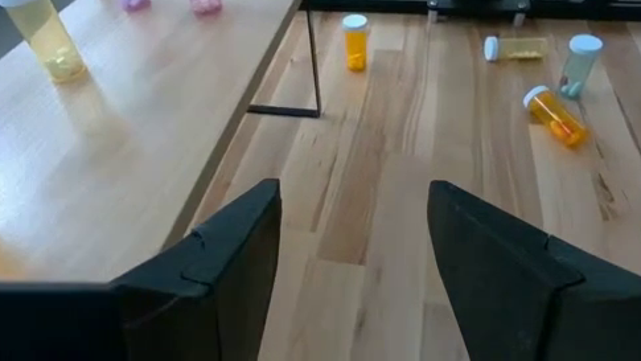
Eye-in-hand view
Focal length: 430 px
Q: Quick check: fingertips to the yellow medicine bottle near <501, 49>, along the approach axis, how far?
A: 399 mm
Q: Right or left: which way to slide the gripper toward the yellow medicine bottle near <501, 49>?
A: right
